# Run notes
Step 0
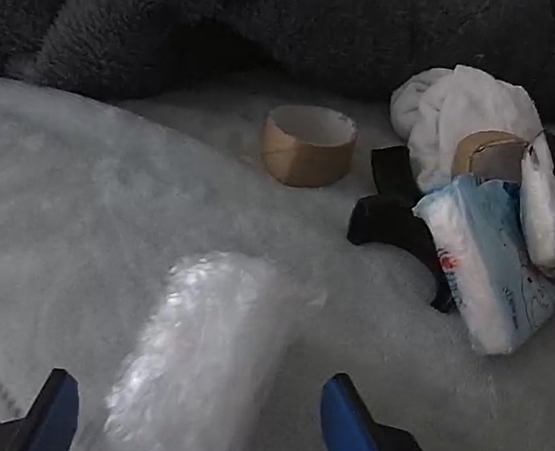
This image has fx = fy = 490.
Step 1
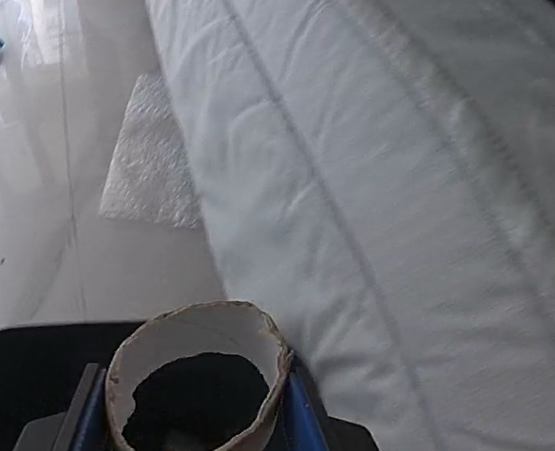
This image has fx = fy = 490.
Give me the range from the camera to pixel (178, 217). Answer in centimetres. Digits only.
63.6

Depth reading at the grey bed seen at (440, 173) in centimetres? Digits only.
17.9

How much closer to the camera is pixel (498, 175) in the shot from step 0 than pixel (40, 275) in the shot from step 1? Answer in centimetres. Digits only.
36.0

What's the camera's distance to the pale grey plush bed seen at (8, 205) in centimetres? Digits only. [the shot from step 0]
18.3

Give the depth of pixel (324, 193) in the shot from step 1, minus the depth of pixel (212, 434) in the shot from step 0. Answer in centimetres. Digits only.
12.4

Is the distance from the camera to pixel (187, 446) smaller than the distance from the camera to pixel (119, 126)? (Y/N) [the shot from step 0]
Y.

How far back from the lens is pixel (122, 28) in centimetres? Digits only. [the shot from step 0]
21.8

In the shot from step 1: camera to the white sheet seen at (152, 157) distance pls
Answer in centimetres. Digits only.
68.4

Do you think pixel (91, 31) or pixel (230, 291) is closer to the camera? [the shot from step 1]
pixel (230, 291)

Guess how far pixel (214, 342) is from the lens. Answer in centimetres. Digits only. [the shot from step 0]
11.3

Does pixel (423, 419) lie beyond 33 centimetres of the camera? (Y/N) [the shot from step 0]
N.

